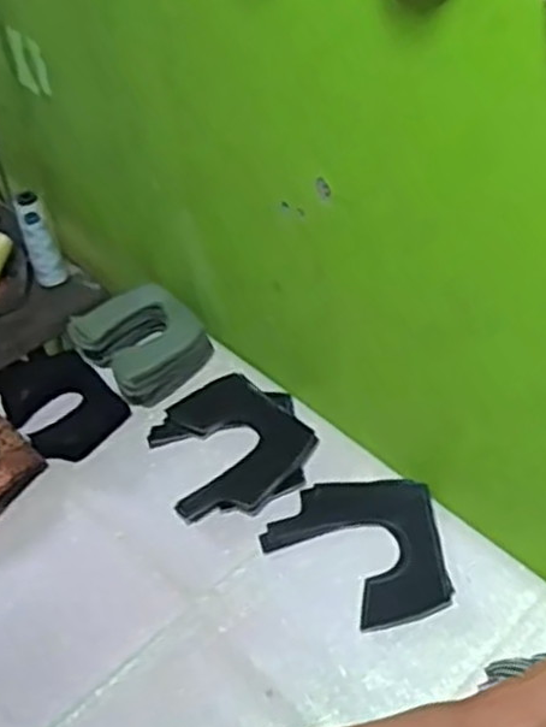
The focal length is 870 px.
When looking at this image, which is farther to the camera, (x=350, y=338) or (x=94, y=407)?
(x=94, y=407)

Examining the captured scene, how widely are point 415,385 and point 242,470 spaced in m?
0.24

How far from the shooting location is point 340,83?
747 mm

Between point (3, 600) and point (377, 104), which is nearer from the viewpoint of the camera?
point (377, 104)

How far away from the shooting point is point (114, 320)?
1148mm

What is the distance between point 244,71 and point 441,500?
1.640ft

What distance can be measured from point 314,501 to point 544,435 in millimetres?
296

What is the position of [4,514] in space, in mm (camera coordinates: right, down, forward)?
(-301, 171, 1002)

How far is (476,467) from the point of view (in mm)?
886

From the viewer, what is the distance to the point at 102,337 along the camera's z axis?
1.14m

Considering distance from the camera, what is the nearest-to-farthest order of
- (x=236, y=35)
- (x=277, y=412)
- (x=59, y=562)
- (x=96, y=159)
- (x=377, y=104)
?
(x=377, y=104), (x=236, y=35), (x=59, y=562), (x=277, y=412), (x=96, y=159)

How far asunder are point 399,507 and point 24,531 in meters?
0.42

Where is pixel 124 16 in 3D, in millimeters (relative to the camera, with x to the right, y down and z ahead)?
(-171, -403, 1048)

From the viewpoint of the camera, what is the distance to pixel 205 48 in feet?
3.02

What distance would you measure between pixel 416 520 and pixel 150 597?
0.30 meters

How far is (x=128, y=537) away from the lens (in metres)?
0.97

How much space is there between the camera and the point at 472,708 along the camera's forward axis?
0.41 metres

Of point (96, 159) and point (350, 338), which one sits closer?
point (350, 338)

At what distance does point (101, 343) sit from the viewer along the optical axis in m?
1.13

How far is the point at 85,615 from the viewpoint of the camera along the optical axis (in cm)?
90.1

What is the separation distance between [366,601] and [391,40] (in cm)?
53.6

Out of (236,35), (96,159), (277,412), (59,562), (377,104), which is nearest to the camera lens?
(377,104)

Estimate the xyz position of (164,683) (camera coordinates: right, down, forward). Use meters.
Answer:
(-0.106, 0.315, 0.855)
